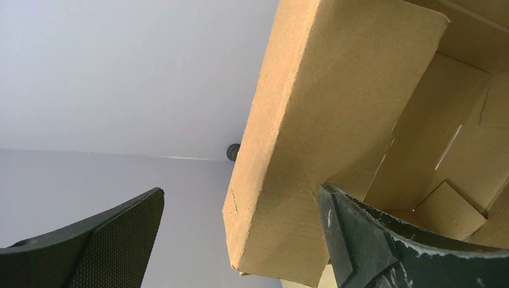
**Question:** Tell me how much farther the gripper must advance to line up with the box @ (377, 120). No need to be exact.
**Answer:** About 22 millimetres, forward only.

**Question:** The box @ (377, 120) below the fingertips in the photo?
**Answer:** No.

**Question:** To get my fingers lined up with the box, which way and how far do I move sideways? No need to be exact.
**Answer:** 72 millimetres to the right.

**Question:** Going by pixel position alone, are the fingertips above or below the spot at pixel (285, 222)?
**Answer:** The fingertips appear above the spot at pixel (285, 222) in the photo.

